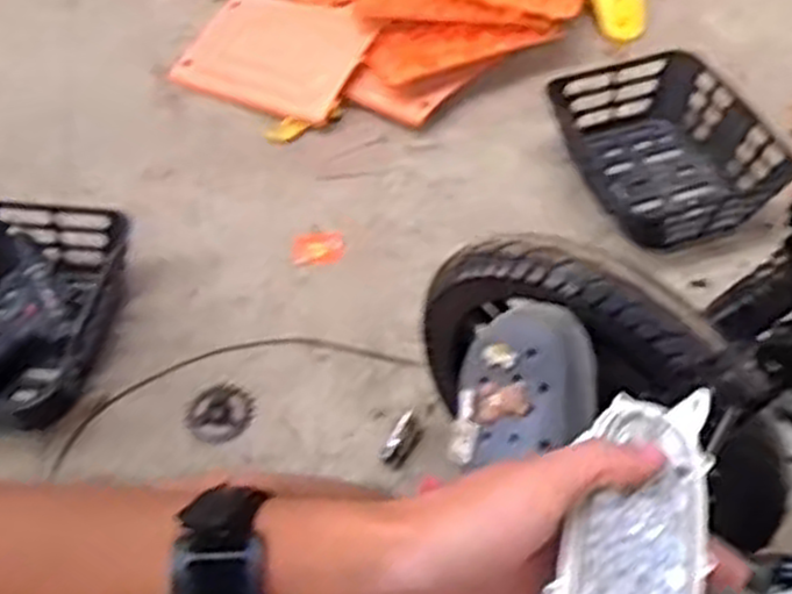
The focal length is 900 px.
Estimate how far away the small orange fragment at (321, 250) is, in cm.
132.0
